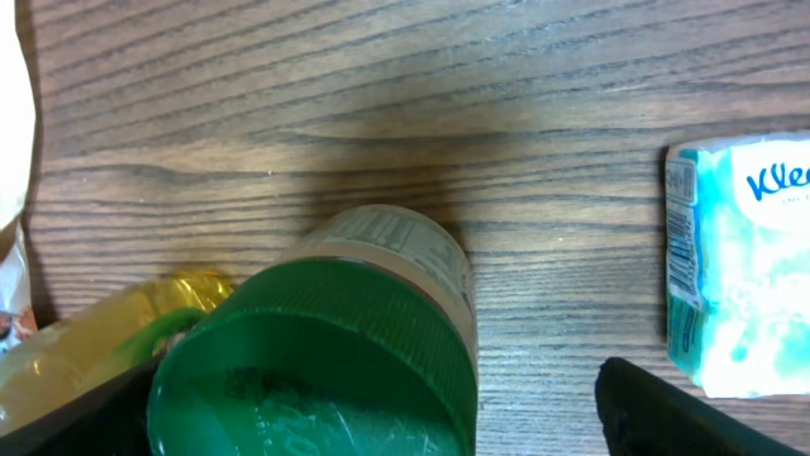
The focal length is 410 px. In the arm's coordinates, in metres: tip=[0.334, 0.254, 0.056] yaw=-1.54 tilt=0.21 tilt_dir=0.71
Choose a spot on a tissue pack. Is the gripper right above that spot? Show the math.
Tissue pack: at (738, 177)
Spot straight below the gripper: (400, 377)
Gap right in the picture ≈ 0.084 m
Gap up in the picture ≈ 0.042 m
Picture right, in the arm's axes = (cos(yaw), sin(yaw)) = (cos(-1.54), sin(-1.54)) = (0.031, -1.000)
Picture up, in the arm's axes = (-sin(yaw), cos(yaw)) = (1.000, 0.031)
Move = gap right × picture right + gap up × picture up = 0.084 × (0.031, -1.000) + 0.042 × (1.000, 0.031) = (0.045, -0.083) m
New position = tip + move = (0.334, 0.254) + (0.045, -0.083) = (0.379, 0.171) m
Distance to move = √(0.045² + (-0.083)²) = 0.094 m
Lined up (within 0.02 m)? 0.094 ≥ 0.02, so no
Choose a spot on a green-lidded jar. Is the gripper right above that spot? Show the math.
Green-lidded jar: at (322, 367)
Spot straight below the gripper: (400, 377)
Gap right in the picture ≈ -0.011 m
Gap up in the picture ≈ 0.016 m
Picture right, in the arm's axes = (cos(yaw), sin(yaw)) = (cos(-1.54), sin(-1.54)) = (0.031, -1.000)
Picture up, in the arm's axes = (-sin(yaw), cos(yaw)) = (1.000, 0.031)
Move = gap right × picture right + gap up × picture up = -0.011 × (0.031, -1.000) + 0.016 × (1.000, 0.031) = (0.016, 0.011) m
New position = tip + move = (0.334, 0.254) + (0.016, 0.011) = (0.350, 0.265) m
Distance to move = √(0.016² + 0.011²) = 0.019 m
Lined up (within 0.02 m)? 0.019 < 0.02, so yes
